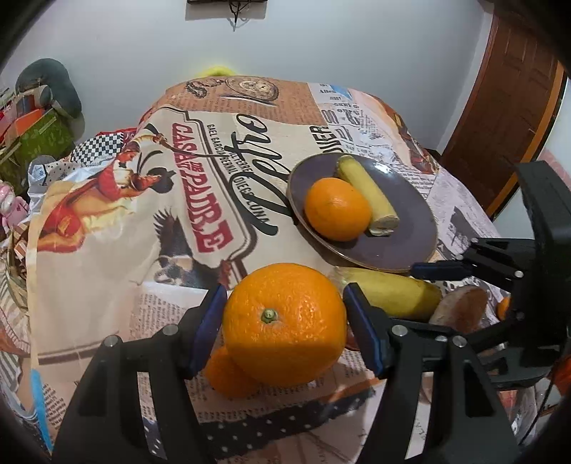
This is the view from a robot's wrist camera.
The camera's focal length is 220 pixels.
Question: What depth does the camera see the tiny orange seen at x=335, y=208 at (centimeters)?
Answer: In camera coordinates, the tiny orange seen at x=335, y=208 has a depth of 18.0cm.

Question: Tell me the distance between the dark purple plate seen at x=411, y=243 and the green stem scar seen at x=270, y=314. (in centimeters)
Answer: The segment joining the dark purple plate seen at x=411, y=243 and the green stem scar seen at x=270, y=314 has a length of 20.4cm.

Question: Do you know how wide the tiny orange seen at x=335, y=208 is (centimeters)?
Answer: The estimated width of the tiny orange seen at x=335, y=208 is 6.2cm.

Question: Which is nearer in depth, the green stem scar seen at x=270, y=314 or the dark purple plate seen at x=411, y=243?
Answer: Comparing the green stem scar seen at x=270, y=314 and the dark purple plate seen at x=411, y=243, the smaller distance from the camera belongs to the green stem scar.

